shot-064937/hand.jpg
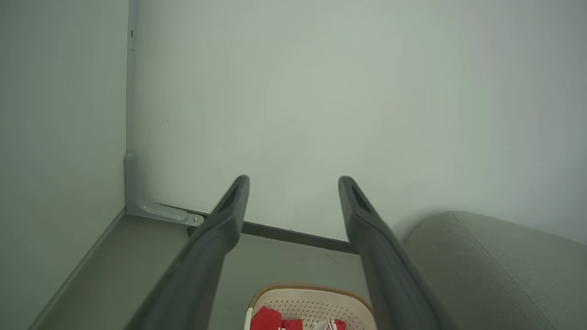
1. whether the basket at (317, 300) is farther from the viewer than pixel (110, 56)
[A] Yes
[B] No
[A] Yes
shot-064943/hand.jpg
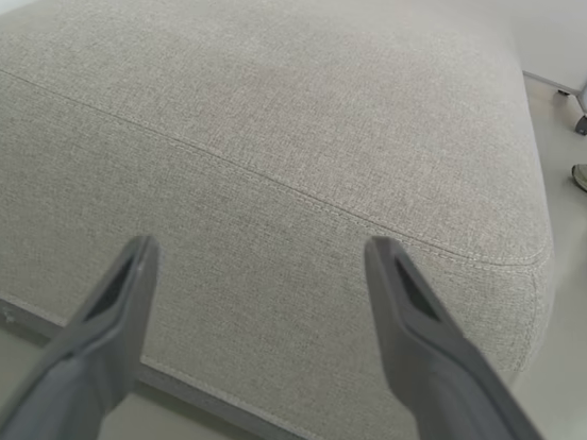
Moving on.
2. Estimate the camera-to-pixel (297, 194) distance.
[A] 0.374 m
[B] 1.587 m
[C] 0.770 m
[A] 0.374 m
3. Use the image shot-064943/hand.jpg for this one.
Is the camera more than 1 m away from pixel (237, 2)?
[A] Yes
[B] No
[B] No
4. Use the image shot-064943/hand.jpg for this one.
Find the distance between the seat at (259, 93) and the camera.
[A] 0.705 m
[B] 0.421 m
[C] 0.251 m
[B] 0.421 m
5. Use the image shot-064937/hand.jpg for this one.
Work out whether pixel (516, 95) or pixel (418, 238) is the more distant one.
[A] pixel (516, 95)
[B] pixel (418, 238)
[B] pixel (418, 238)
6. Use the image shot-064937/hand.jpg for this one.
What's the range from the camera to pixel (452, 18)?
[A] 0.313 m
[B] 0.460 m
[B] 0.460 m
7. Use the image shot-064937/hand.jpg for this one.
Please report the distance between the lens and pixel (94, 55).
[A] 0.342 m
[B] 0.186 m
[A] 0.342 m
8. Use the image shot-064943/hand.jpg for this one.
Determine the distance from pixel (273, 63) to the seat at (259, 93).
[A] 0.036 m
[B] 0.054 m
[B] 0.054 m
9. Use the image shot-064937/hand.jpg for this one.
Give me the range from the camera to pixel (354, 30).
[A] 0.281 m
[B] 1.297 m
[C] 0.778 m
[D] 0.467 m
[D] 0.467 m
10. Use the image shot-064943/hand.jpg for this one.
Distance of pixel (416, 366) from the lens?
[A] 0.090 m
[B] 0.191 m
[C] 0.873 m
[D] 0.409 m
[A] 0.090 m
